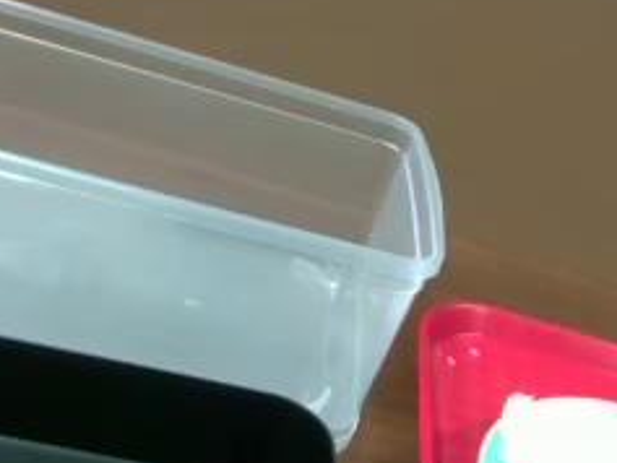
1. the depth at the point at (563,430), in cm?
Approximately 39.0cm.
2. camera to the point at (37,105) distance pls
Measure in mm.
Approximately 493mm.
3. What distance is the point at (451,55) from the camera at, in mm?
Approximately 569mm.
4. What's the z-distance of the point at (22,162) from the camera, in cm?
Approximately 31.5cm.
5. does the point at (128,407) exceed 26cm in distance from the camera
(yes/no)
Yes.
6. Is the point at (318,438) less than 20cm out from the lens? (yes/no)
No.
